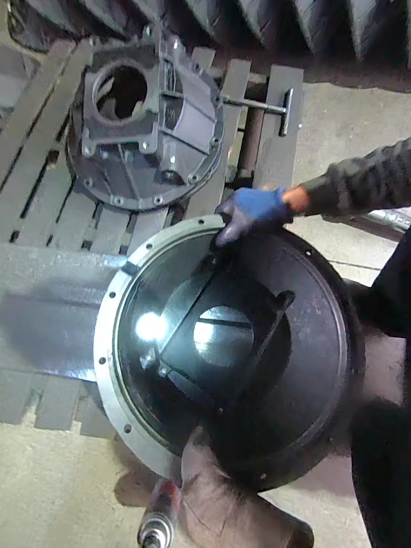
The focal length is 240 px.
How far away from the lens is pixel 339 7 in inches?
25.57

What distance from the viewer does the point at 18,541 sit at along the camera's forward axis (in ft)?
1.643

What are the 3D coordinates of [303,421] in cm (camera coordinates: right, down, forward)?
(15.2, 22.9, 37.7)

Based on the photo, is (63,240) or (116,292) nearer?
(116,292)

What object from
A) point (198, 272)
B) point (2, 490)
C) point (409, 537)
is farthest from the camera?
point (2, 490)

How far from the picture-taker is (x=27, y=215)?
0.650 m

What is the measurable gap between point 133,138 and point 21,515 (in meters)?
0.814

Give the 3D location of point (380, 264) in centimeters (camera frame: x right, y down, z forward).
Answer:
(46.0, -2.5, 64.0)

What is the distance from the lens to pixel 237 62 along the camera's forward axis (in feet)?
2.448

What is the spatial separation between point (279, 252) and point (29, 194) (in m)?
0.684

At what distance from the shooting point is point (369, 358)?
0.599 meters

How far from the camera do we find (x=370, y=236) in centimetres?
66.2

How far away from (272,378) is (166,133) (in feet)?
1.687

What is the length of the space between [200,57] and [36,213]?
2.361 feet

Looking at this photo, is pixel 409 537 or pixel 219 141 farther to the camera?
pixel 219 141

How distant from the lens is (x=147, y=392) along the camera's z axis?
14.89 inches

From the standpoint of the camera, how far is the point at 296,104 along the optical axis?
2.560ft

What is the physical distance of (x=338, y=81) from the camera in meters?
0.818

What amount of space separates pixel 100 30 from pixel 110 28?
0.130ft

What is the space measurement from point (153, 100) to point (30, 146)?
44.3 cm

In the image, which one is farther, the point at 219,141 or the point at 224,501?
the point at 219,141

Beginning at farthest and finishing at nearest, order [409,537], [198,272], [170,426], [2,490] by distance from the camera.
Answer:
[2,490] > [198,272] > [170,426] > [409,537]

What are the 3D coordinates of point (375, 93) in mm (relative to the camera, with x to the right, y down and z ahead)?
(550, -584, 784)
